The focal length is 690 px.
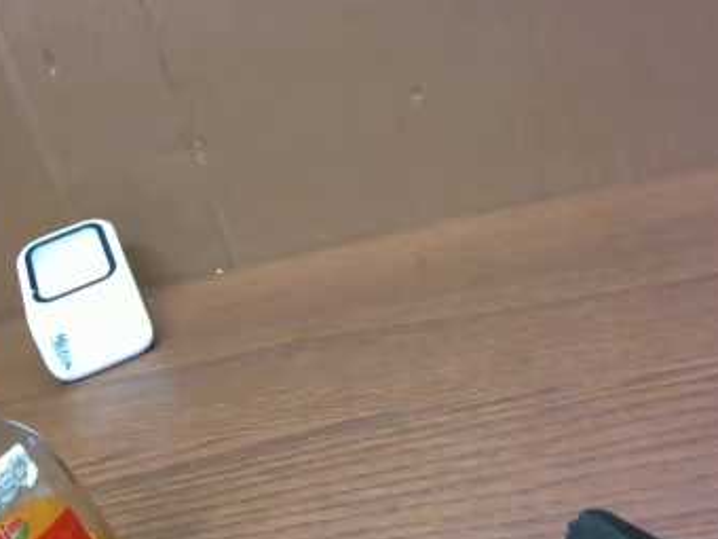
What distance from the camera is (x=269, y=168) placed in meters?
0.61

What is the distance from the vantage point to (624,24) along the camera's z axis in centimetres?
55.9

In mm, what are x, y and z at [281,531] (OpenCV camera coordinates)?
(-39, 131, 337)

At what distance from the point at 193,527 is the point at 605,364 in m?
0.24

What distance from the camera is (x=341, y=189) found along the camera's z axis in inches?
24.23

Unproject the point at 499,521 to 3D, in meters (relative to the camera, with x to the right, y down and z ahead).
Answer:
(0.061, 0.113, 0.320)

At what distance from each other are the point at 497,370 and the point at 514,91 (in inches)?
10.23

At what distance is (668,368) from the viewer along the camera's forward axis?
392mm

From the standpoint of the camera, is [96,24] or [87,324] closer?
[87,324]

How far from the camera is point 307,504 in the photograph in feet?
1.16

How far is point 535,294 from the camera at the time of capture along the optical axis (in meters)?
0.49

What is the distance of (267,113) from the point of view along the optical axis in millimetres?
586

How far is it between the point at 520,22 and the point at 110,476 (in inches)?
17.54

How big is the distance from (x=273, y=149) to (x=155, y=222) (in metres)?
0.14

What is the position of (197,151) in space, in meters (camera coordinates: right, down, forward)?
(-0.145, -0.106, 0.600)

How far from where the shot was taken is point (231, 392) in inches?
18.00

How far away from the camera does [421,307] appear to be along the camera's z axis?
504 mm

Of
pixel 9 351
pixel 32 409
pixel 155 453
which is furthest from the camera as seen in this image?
pixel 9 351

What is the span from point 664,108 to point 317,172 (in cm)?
27.5

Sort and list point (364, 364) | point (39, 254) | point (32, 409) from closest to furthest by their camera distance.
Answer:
point (364, 364) < point (32, 409) < point (39, 254)

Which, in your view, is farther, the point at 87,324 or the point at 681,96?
the point at 681,96

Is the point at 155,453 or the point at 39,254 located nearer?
the point at 155,453

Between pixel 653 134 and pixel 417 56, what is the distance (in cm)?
19.8
